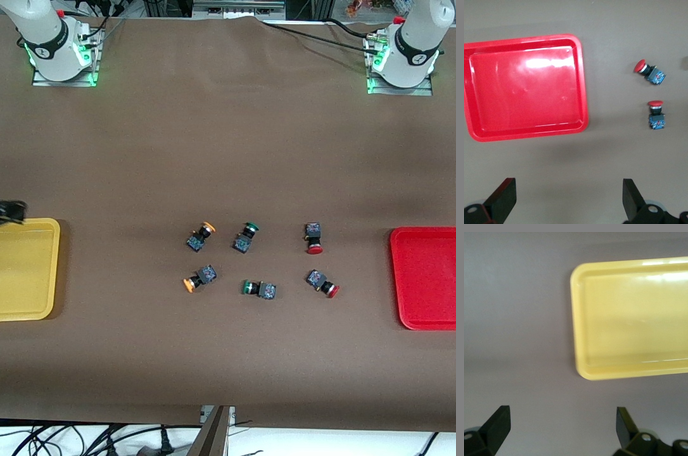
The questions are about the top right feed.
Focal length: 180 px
(1) How far is the spot at [566, 50] from me, looking through this camera? In cm, please. Return JSON.
Solution: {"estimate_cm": 50}
(2) Can you estimate how far the spot at [556, 26] is from the spot at [598, 61]? In cm, please. Return JSON.
Solution: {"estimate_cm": 15}
(3) Find the distance between the red tray at pixel [521, 86] and the camera. In cm, please. Return JSON.
Solution: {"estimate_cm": 51}
(4) The spot at [515, 111] — depth? In cm, please. Return JSON.
Solution: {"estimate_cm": 52}
(5) distance camera the spot at [556, 26]
In cm, please. Return JSON.
Solution: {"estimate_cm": 49}
(6) How far from the camera would you say the spot at [483, 109] is? In cm, please. Return JSON.
Solution: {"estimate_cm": 52}
(7) From where this photo was taken, how far away is the spot at [608, 33]? In cm, please. Return JSON.
Solution: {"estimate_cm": 49}
